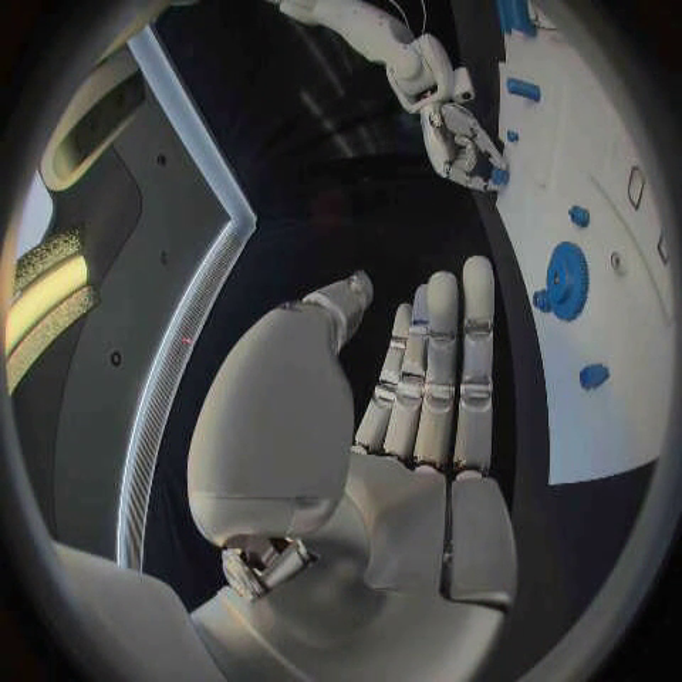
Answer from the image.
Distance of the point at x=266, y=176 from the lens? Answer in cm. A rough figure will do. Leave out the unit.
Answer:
134
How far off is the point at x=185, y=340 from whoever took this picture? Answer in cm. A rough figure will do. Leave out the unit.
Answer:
112
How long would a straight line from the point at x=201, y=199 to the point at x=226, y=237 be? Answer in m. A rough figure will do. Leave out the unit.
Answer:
0.34
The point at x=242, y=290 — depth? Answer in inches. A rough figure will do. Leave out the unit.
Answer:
46
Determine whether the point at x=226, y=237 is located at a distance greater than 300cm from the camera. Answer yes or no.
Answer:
No
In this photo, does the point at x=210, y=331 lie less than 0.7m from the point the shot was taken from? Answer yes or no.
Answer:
No
